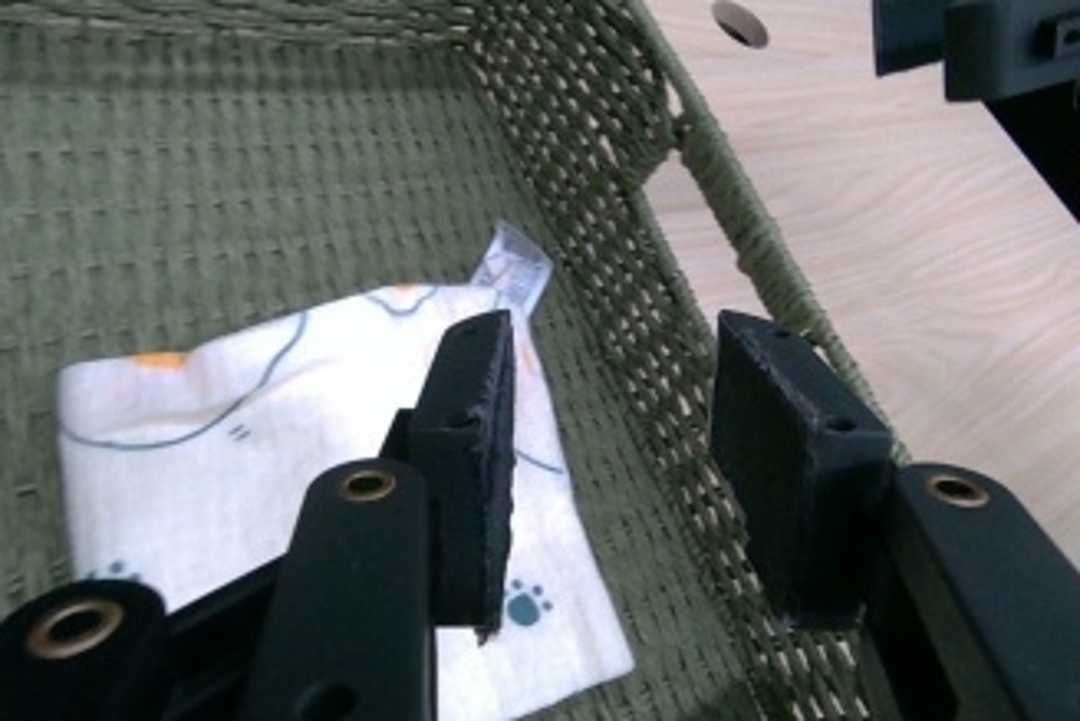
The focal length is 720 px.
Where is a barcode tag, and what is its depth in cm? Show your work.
Pixel: (515, 268)
Endpoints: (486, 253), (545, 283)
Size in pixels = sqrt((545 - 486)^2 + (283 - 253)^2) = 66 px
True size: about 2.9 cm
Depth = focal length * true size / size in pixels = 720 * 2.9 / 66 = 31.6 cm
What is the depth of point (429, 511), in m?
0.070
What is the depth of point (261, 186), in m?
0.295
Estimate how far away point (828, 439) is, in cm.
7.2
